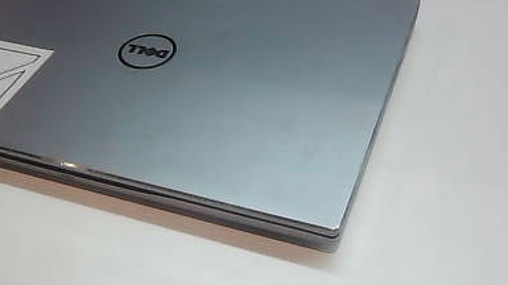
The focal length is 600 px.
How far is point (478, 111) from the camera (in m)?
0.37
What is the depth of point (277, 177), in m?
0.32
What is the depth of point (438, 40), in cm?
42.1
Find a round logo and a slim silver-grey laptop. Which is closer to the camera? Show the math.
Round logo: at (147, 50), depth: about 41.2 cm
Slim silver-grey laptop: at (219, 96), depth: about 37.2 cm
Comparison: 37.2 < 41.2
Closer to the camera: slim silver-grey laptop
